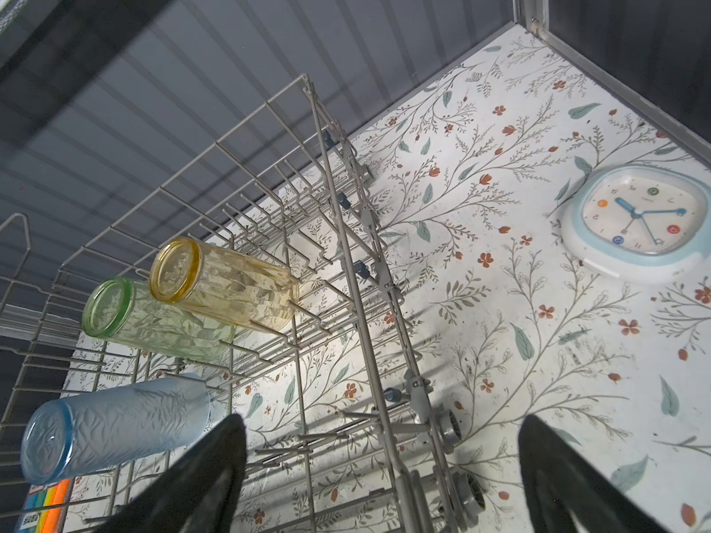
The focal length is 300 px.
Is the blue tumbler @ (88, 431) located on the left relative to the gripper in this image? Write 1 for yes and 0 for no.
1
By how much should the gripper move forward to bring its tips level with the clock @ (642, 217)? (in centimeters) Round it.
That'd be 18 cm.
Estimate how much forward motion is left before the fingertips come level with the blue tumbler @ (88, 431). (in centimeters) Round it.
12 cm or so.
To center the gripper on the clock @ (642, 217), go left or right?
Right, I think.
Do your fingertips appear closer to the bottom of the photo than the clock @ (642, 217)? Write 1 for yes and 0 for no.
1.
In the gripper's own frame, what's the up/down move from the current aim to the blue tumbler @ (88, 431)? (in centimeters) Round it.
It's 17 cm down.
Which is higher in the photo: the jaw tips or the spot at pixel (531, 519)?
In the photo, the jaw tips appear higher than the spot at pixel (531, 519).
